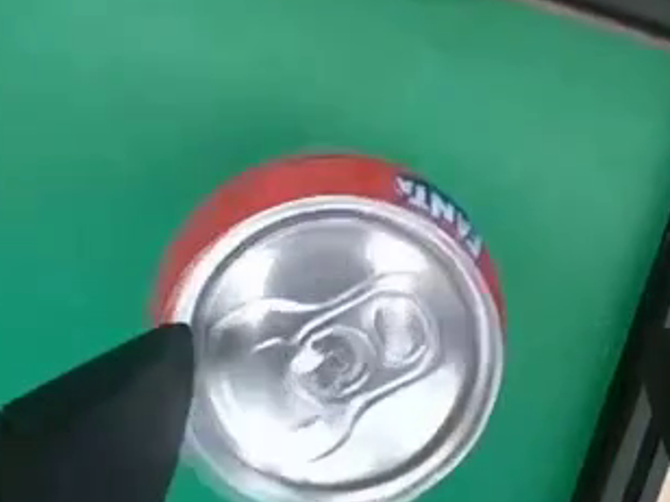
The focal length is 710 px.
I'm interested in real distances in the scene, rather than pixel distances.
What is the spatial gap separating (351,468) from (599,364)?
145 millimetres

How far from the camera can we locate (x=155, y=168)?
0.718ft

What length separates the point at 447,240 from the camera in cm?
11.5

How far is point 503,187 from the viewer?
0.22 metres

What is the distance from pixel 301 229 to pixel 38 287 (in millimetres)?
143

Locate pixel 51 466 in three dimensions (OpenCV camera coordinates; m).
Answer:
(-0.027, 0.020, 0.067)

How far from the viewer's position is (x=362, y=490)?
0.12 meters

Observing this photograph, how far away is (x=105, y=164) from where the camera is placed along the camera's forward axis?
0.22 metres

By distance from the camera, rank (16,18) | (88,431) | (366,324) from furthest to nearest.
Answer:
(16,18), (366,324), (88,431)

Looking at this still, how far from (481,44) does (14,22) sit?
14.1cm

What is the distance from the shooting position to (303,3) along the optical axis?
21.0 cm

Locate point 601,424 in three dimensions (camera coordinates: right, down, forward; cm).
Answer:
(9.0, 5.9, 23.7)

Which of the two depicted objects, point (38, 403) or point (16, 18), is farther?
point (16, 18)

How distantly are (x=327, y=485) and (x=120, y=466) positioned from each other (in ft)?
0.14

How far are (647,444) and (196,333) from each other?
0.591 feet

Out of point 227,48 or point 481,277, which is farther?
point 227,48

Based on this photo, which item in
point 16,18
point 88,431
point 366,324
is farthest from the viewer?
point 16,18

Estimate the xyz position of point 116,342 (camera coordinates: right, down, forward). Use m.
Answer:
(-0.070, 0.029, 0.229)

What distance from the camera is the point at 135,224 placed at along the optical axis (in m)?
0.22

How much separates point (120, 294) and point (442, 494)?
126mm

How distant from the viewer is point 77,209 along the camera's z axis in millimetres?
221

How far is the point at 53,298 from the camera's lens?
8.89 inches

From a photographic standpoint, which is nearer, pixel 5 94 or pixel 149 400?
pixel 149 400
